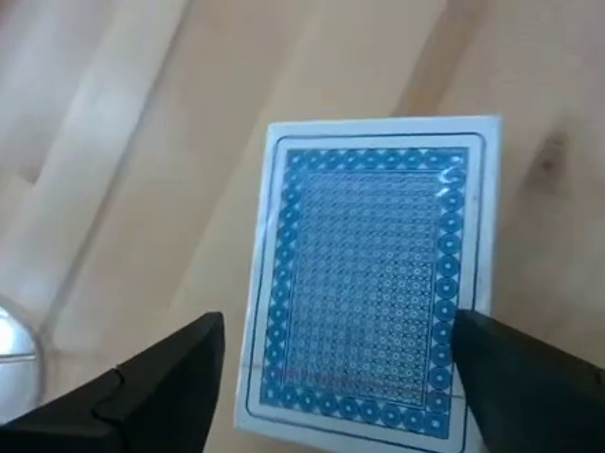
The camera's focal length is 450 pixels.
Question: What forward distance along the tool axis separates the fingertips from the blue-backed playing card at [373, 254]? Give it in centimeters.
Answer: 1.1 centimeters

